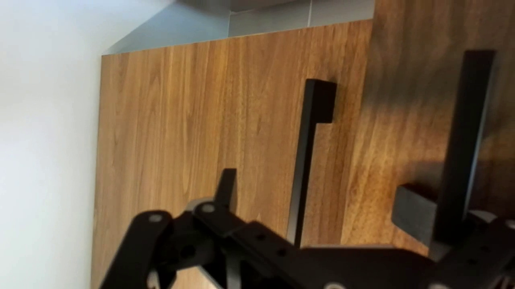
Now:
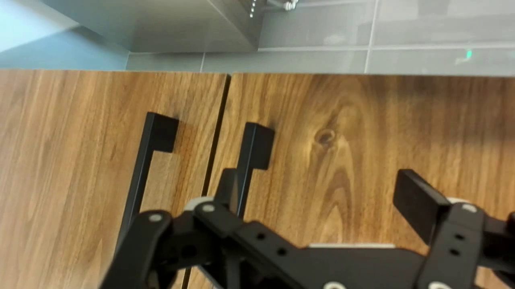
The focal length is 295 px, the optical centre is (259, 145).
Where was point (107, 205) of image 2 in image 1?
[260, 180]
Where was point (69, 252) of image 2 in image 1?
hidden
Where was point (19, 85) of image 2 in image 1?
[153, 64]
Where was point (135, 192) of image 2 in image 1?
[302, 172]
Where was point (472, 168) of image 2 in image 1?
out of view
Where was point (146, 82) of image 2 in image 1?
[287, 43]
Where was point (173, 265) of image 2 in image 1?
on the gripper
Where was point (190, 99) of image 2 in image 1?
[350, 56]
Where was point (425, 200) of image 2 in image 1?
on the gripper
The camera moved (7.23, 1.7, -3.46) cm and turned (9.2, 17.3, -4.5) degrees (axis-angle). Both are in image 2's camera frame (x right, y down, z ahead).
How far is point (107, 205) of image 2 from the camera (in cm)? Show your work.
Same point in image 1: (260, 180)
Lens distortion: small
Without the rotation = (260, 180) rotated by (-9.2, -17.3, 4.5) degrees = (161, 229)
Parallax in x = 161 - 107 = 54 px
Pixels from centre = 161 - 259 = -98 px
Depth = (focal length * move right - pixels from centre * move ahead) / parallax = (295 * 7.23 - (-98) * (-3.46)) / 54 = (2132.85 - 339.08) / 54 = 1793.77 / 54 = 33.2 cm
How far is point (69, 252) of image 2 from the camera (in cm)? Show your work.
Same point in image 1: hidden, so can't triangulate
Depth by eye ≈ 34.7 cm
